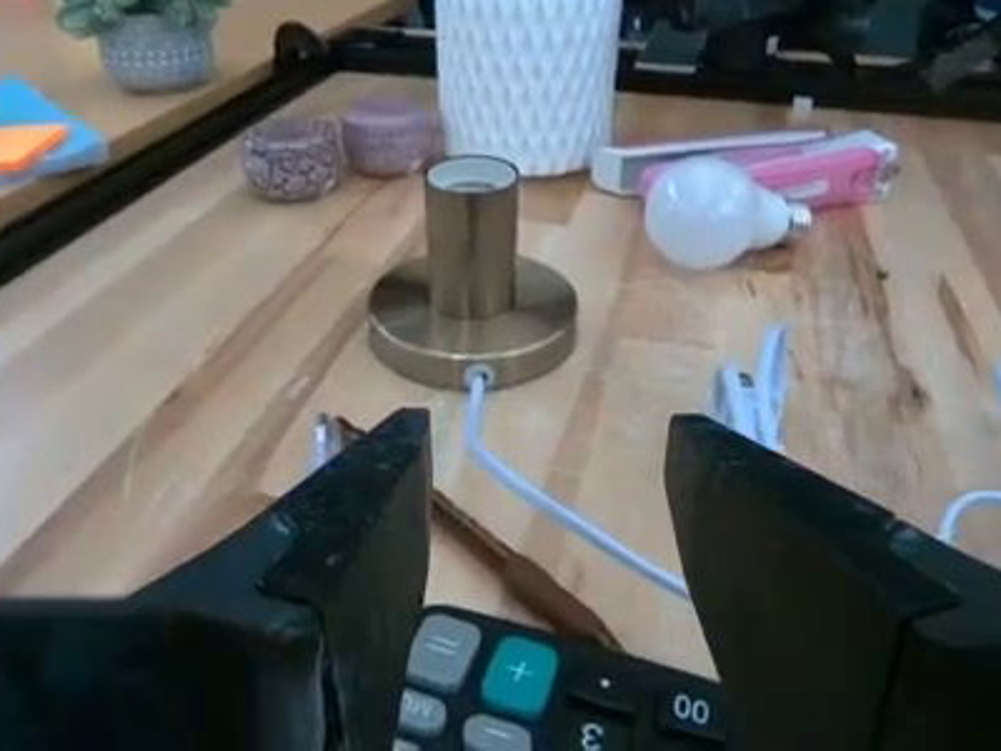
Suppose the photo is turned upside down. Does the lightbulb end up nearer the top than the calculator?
No.
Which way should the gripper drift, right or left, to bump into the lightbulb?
Right.
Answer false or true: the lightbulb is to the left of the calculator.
False.
